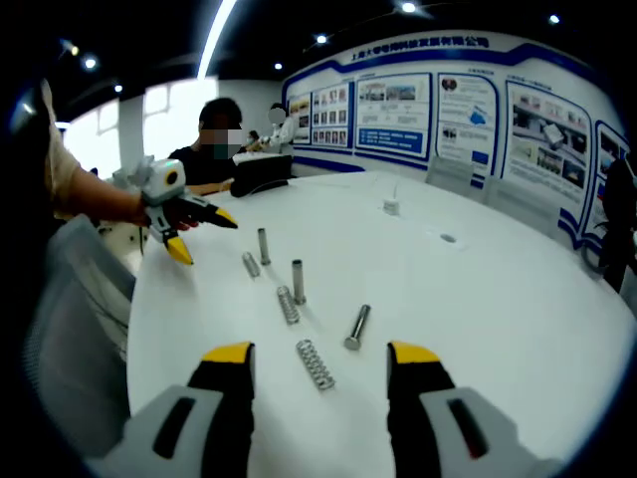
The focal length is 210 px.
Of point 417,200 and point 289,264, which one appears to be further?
point 417,200

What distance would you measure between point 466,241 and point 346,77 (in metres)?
3.250

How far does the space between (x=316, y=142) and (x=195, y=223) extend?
373.5 cm

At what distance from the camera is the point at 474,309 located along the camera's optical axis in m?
0.225

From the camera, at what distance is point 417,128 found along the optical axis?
191.2 cm

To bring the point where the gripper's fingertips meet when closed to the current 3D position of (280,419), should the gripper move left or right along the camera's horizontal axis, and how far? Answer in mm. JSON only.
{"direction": "left", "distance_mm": 38}

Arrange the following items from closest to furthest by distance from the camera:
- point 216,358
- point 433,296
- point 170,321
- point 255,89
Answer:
1. point 216,358
2. point 170,321
3. point 433,296
4. point 255,89

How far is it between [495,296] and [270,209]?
0.542m

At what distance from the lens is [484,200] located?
753mm

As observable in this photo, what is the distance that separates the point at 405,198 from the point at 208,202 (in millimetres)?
609

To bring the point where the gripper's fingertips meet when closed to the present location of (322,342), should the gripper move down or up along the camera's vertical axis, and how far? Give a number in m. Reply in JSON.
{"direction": "down", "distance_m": 0.036}

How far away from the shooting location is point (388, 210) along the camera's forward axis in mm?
510

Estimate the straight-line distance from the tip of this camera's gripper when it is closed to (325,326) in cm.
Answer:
9.5

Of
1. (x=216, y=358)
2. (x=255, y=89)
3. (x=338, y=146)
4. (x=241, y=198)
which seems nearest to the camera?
(x=216, y=358)

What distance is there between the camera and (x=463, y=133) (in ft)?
4.905

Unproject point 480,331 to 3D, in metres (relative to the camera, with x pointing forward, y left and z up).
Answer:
(0.190, -0.197, -0.106)

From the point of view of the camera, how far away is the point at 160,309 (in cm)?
21.3

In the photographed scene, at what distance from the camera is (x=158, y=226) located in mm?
232

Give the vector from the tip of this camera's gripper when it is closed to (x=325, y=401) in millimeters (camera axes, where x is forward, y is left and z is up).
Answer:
(15, 1, -69)

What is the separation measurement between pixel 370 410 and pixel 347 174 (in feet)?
3.326

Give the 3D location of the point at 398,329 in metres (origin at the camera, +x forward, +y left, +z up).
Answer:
(0.210, -0.085, -0.093)

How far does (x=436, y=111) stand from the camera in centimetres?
162.4

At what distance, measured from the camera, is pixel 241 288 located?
0.875ft

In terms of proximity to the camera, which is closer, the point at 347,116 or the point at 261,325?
the point at 261,325

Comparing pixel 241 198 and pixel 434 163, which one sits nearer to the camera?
pixel 241 198

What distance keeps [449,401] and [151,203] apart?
37.9 centimetres

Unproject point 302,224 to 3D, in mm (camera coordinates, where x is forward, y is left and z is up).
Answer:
(455, 44, 47)
